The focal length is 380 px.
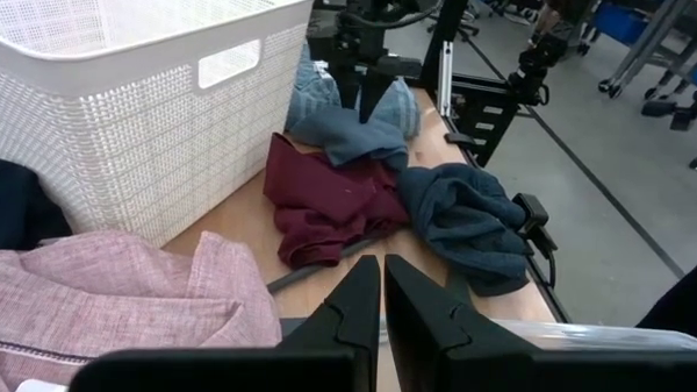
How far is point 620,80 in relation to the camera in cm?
402.3

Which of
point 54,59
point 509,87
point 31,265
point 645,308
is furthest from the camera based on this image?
point 645,308

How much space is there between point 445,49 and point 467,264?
21.12 inches

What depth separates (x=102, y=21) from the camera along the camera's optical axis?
558 millimetres

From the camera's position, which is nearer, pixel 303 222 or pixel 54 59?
pixel 54 59

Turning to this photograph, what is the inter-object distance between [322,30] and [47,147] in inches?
12.92

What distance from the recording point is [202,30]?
27.6 centimetres

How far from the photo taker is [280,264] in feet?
1.311

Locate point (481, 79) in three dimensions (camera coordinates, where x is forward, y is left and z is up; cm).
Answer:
(90.6, -31.8, 27.8)

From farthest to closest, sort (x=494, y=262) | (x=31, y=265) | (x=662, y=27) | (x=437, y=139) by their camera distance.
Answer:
(x=662, y=27) → (x=437, y=139) → (x=494, y=262) → (x=31, y=265)

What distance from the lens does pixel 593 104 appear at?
3784mm

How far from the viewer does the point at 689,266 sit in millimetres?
2119

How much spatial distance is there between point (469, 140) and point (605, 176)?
2.624m

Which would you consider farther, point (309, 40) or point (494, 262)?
point (309, 40)

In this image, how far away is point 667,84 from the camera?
4.251m

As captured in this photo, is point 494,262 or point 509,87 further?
point 509,87

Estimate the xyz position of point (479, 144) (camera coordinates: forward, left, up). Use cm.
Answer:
(94.9, -32.8, 12.8)

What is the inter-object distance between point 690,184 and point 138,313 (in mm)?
3840

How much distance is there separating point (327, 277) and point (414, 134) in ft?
1.099

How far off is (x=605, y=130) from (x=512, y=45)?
6.574ft

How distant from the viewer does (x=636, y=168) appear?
9.601ft

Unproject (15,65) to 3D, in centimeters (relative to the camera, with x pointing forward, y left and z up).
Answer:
(21.0, 18.9, 7.4)

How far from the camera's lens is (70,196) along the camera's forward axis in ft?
0.963
